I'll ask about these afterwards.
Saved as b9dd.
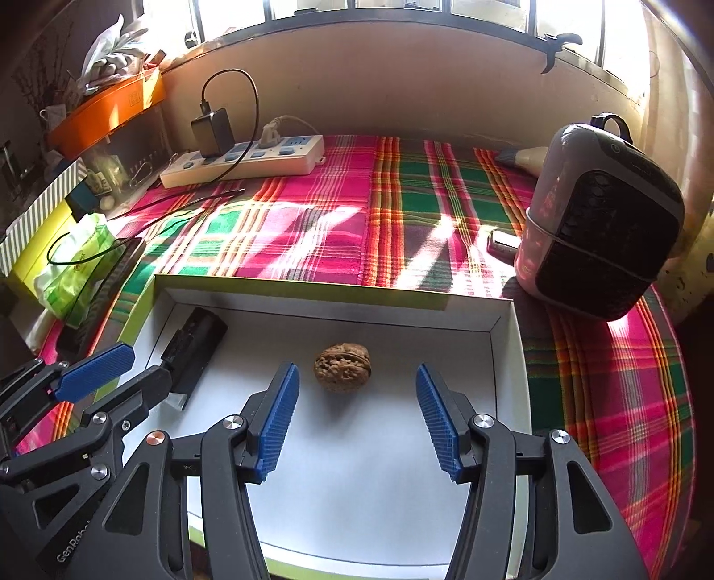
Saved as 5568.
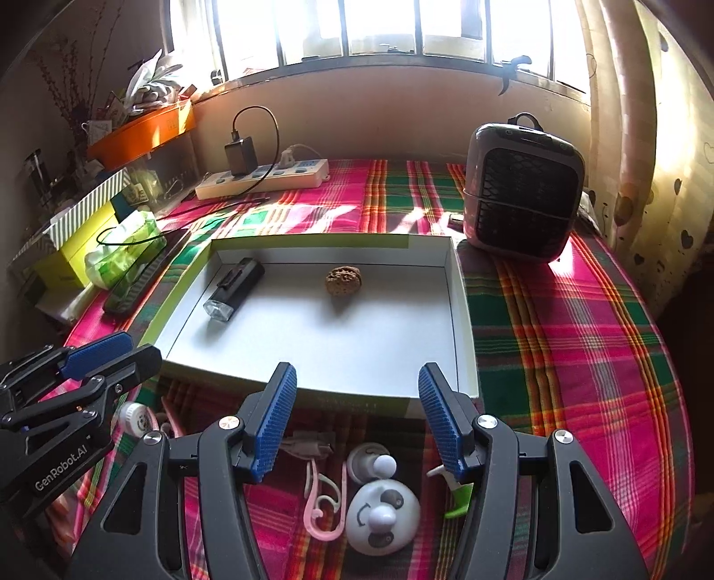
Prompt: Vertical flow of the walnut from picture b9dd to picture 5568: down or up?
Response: up

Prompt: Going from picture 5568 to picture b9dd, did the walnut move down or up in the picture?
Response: down

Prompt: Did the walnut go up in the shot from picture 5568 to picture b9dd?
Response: no

